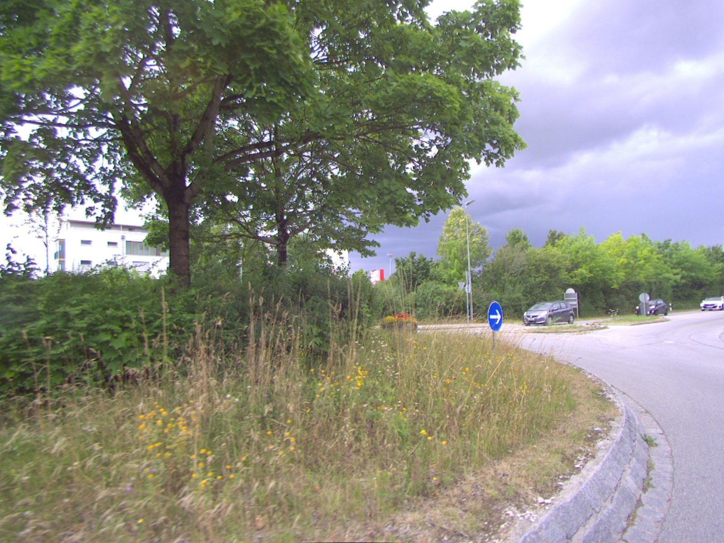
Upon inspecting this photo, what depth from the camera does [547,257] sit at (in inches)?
1380

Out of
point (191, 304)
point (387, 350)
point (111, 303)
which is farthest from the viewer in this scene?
point (387, 350)

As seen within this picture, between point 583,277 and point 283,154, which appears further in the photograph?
point 583,277

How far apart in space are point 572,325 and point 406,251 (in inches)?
661

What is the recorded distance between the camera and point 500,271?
34.7 metres

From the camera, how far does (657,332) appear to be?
16.8 metres

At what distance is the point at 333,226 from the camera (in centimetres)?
1387

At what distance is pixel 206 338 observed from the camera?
5.28 m

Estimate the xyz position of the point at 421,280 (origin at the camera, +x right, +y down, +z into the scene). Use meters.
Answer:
(4.26, 0.62, 31.82)

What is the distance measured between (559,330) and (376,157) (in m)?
16.1

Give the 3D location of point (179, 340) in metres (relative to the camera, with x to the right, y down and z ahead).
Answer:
(-2.03, 0.74, 4.93)

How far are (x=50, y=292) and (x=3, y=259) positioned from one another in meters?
1.19

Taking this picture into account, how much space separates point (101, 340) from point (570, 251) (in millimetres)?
41233

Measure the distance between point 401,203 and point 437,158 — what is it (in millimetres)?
980

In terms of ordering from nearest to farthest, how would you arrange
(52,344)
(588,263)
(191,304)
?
(52,344)
(191,304)
(588,263)

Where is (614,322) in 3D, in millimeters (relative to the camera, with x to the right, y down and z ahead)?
(12510, 2430, 22252)

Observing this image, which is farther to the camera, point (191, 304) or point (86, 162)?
point (86, 162)

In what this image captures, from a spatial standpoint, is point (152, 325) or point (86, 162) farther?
point (86, 162)

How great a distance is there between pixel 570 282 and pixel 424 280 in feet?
54.4

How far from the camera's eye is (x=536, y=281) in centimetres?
3426

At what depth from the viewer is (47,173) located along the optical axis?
8.02 meters

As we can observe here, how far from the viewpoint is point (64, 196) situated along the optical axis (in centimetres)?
841

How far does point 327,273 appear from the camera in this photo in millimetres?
8920
